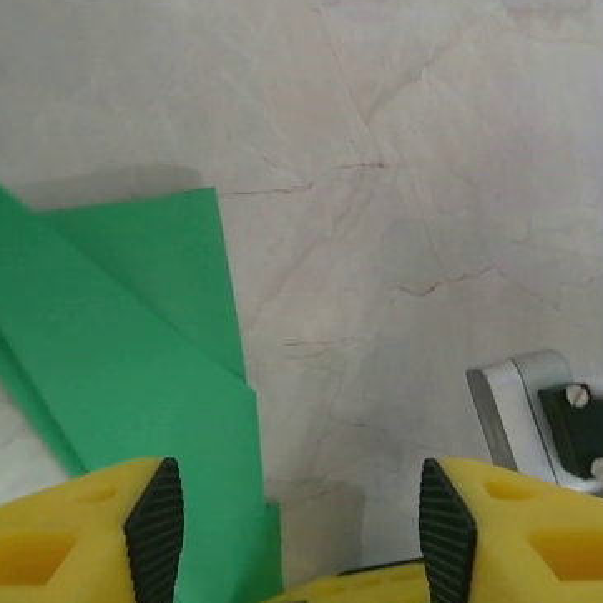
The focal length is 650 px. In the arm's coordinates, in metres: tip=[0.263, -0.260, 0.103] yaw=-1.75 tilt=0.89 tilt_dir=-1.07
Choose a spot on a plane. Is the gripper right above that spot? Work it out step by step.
Plane: at (107, 326)
Where the gripper would land: (53, 411)
Error right in the picture ≈ 0.013 m
Error up in the picture ≈ 0.019 m
Picture right, in the arm's axes = (cos(yaw), sin(yaw)) = (cos(-1.75), sin(-1.75)) = (-0.178, -0.984)
Picture up, in the arm's axes = (-sin(yaw), cos(yaw)) = (0.984, -0.178)
Move = error right × picture right + error up × picture up = 0.013 × (-0.178, -0.984) + 0.019 × (0.984, -0.178) = (0.016, -0.016) m
Goal = tip + move = (0.263, -0.260) + (0.016, -0.016) = (0.279, -0.276) m
Length of the move = √(0.016² + (-0.016)²) = 0.023 m
Lined up (within 0.02 m)? 0.023 ≥ 0.02, so no
